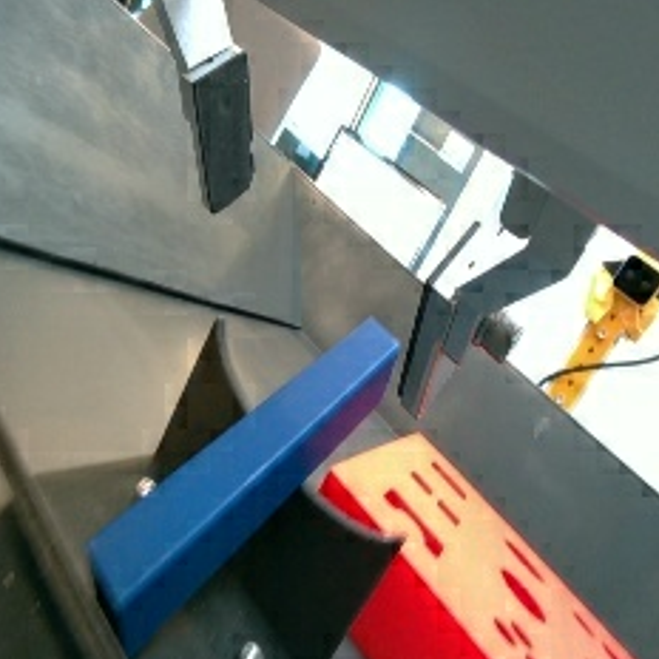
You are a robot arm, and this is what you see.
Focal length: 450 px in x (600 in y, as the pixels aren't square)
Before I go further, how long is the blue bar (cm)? approximately 14.7 centimetres
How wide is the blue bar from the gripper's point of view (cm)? approximately 3.3 centimetres
